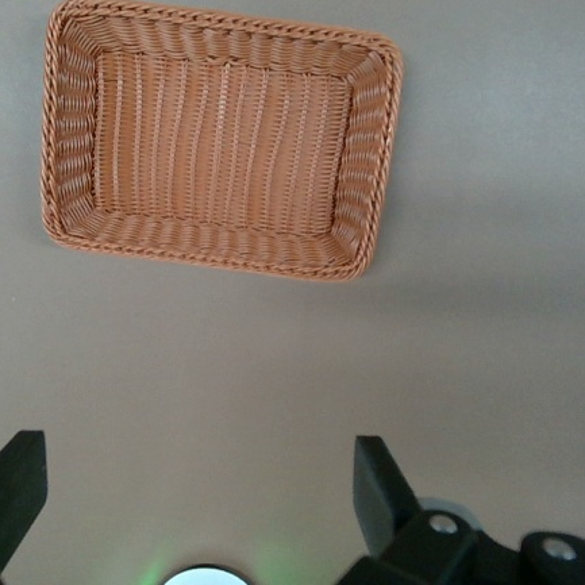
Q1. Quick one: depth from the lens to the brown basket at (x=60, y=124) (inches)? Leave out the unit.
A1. 20.8

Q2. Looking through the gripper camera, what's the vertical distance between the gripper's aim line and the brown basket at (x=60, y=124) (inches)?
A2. up by 6.8

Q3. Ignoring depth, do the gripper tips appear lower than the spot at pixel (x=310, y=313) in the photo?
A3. yes

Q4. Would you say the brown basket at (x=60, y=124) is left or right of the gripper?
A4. left

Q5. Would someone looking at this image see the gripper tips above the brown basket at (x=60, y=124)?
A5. no

